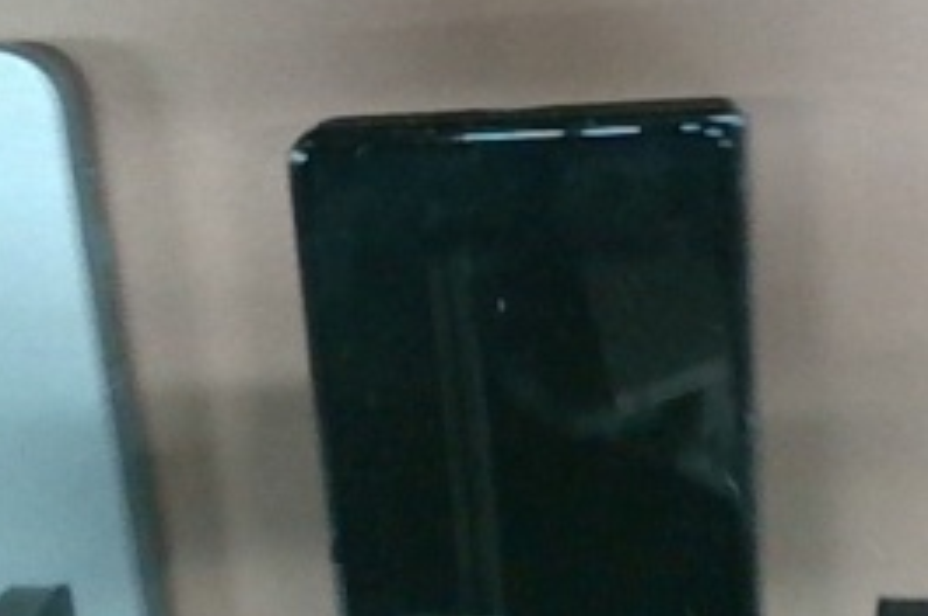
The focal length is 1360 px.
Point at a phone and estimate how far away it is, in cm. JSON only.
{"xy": [537, 516], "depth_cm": 21.6}
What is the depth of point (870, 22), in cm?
21.3
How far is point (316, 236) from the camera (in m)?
0.21
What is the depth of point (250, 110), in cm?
22.0
